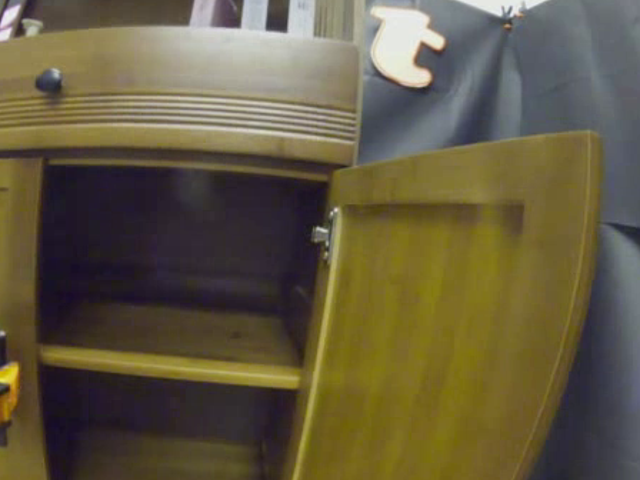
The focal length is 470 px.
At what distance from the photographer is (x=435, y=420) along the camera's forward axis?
21.9 cm

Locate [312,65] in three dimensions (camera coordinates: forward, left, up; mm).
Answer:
(418, -1, 196)

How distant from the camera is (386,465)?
0.835 feet

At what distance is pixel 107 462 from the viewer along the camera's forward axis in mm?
583

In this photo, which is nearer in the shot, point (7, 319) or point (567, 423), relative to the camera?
point (7, 319)

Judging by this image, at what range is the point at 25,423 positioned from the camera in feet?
1.218

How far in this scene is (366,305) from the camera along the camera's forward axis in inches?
12.94

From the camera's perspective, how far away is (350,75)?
426mm

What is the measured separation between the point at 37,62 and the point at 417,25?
3.212 ft

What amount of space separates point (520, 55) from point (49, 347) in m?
1.298

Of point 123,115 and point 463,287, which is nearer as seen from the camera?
point 463,287

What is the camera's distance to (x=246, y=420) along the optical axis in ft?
2.498

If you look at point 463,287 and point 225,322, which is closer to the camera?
point 463,287

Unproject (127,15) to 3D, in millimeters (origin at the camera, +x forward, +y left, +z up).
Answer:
(749, 333, 537)

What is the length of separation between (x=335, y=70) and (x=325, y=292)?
0.802ft

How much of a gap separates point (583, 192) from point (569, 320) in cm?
5.7

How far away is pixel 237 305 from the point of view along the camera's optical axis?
0.745 meters
